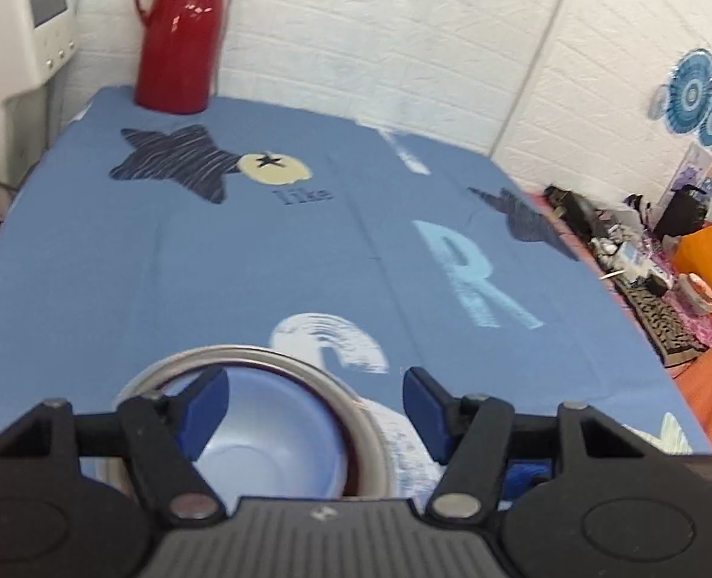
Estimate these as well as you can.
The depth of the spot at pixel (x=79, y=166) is 472 millimeters.
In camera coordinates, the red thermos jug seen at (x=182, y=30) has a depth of 592 millimeters.
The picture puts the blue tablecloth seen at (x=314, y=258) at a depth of 491 millimeters.
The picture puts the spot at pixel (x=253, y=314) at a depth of 400 millimeters.
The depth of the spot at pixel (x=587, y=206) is 1106 millimeters.
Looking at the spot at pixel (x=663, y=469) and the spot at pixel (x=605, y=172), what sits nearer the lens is the spot at pixel (x=663, y=469).
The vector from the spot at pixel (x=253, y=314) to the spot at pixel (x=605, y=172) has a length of 1243 millimeters.
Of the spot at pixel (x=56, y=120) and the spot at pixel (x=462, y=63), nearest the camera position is the spot at pixel (x=56, y=120).
